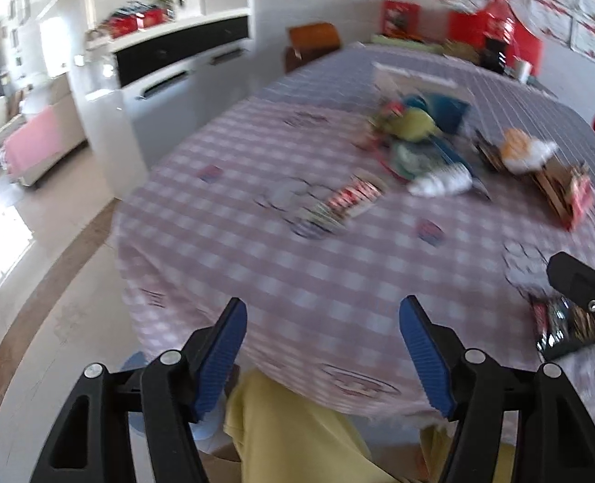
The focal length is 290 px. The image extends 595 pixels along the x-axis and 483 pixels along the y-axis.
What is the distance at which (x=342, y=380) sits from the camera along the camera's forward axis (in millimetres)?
170

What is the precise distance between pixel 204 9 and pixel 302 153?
5.535 feet

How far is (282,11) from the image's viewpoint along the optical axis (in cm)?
114.6

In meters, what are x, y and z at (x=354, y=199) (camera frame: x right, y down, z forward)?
(0.046, -0.034, 0.228)

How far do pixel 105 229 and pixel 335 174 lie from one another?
1.50 metres

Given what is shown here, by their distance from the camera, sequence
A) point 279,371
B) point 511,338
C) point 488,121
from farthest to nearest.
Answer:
point 488,121, point 279,371, point 511,338

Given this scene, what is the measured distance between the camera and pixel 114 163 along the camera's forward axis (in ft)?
3.81

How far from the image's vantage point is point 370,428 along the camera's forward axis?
68.8 centimetres

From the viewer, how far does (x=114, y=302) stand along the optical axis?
999 millimetres

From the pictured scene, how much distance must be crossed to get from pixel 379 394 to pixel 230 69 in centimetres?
153.1

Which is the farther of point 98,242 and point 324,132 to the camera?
point 98,242

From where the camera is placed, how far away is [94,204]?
147.0 centimetres

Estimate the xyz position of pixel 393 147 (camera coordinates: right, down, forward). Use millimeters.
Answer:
(104, -103, 287)

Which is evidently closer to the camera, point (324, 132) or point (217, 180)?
point (217, 180)

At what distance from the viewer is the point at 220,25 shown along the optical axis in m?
1.06

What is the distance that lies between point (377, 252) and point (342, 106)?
0.28 m

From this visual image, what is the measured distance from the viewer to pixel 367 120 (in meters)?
0.35

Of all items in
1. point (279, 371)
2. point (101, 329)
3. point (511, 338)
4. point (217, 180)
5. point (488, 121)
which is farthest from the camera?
point (101, 329)

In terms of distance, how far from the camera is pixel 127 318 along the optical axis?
94.8 cm

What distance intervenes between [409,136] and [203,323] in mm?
268

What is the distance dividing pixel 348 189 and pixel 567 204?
0.23m

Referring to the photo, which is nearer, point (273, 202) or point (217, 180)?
point (273, 202)

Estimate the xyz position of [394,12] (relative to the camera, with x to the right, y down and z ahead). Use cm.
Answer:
(39.7, -99.3, 88.8)
